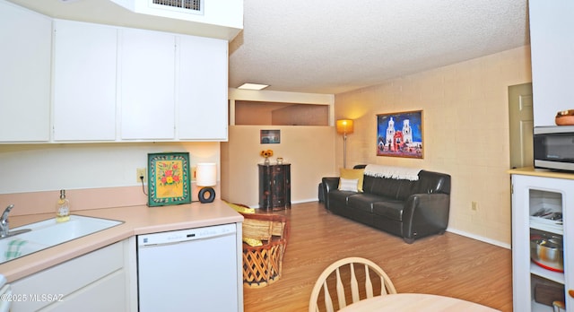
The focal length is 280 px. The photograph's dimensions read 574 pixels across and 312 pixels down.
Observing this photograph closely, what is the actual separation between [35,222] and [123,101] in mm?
940

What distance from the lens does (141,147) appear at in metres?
2.31

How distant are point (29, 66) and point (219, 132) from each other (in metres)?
1.20

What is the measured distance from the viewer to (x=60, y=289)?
1331 mm

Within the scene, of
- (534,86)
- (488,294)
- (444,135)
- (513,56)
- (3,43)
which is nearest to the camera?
(3,43)

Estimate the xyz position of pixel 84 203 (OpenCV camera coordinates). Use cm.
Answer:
(-152, 35, 214)

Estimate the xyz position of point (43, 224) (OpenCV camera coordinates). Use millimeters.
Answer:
(-1570, 442, 1833)

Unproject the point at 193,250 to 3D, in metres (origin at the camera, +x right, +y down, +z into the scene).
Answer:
(-0.60, 0.61, 1.83)

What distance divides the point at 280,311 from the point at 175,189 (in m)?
1.30

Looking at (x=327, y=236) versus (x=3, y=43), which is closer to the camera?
(x=3, y=43)

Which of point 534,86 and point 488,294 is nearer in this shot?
point 534,86

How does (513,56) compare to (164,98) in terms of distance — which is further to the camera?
(513,56)

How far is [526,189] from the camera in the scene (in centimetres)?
183

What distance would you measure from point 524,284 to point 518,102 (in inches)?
93.6

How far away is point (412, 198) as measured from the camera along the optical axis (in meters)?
3.68

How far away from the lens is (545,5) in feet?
6.25

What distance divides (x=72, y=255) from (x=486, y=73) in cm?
454

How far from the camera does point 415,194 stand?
4.07 m

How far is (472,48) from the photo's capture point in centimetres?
338

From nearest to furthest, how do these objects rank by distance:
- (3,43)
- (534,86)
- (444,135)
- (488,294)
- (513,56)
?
(3,43) < (534,86) < (488,294) < (513,56) < (444,135)

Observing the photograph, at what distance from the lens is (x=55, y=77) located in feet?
5.97

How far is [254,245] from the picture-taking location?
2.65 metres

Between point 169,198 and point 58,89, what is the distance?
1049 millimetres
